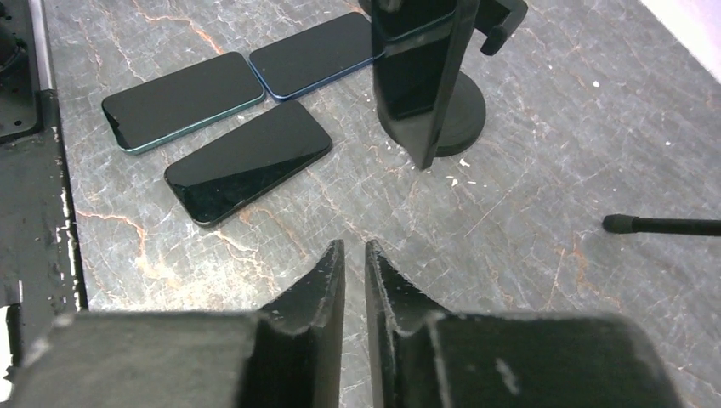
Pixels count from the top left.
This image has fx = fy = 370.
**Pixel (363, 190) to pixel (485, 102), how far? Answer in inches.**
Approximately 6.8 inches

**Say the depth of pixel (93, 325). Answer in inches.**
Approximately 1.3 inches

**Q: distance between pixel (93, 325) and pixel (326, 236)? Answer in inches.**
Approximately 11.5 inches

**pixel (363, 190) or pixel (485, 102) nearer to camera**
Pixel (363, 190)

